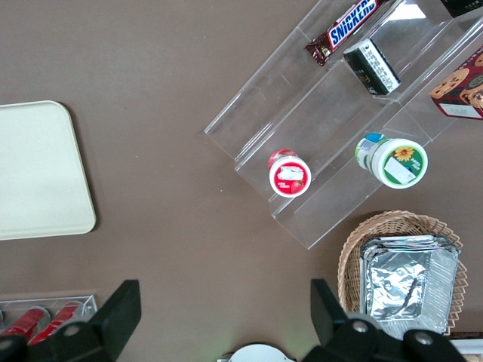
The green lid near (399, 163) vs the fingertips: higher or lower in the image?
In the image, the green lid near (399, 163) appears higher than the fingertips.
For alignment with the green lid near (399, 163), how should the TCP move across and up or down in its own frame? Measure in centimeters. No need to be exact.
Move the gripper 18 cm right and 5 cm up.
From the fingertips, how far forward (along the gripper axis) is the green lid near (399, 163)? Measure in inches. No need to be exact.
That'd be 7 in.
